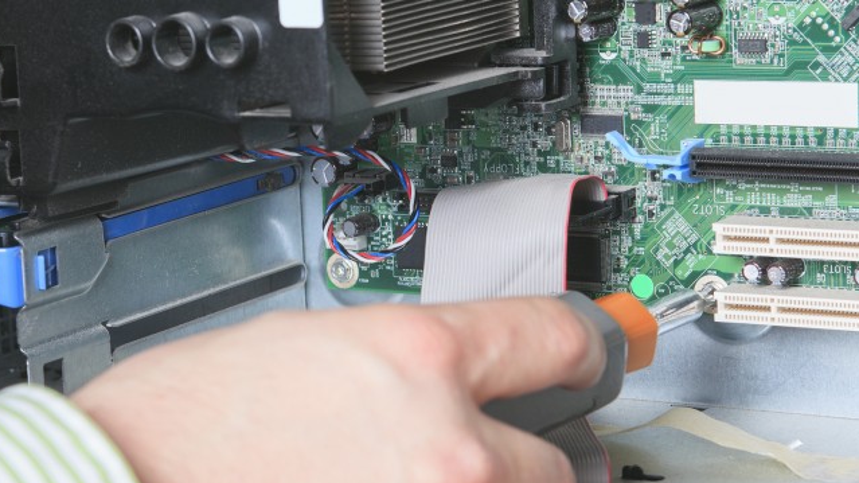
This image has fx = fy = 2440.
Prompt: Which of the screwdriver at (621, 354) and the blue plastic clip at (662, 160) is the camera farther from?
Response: The blue plastic clip lies farther out.

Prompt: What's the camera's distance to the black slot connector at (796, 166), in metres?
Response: Looks like 0.720 metres.

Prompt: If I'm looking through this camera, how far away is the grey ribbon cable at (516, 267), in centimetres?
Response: That's 73.7 centimetres.

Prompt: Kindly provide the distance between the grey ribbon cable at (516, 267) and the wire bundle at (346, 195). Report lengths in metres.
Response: I get 0.074 metres.

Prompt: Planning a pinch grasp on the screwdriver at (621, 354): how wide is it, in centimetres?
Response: Around 2.7 centimetres across.

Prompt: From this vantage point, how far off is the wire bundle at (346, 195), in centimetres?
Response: About 78.6 centimetres.

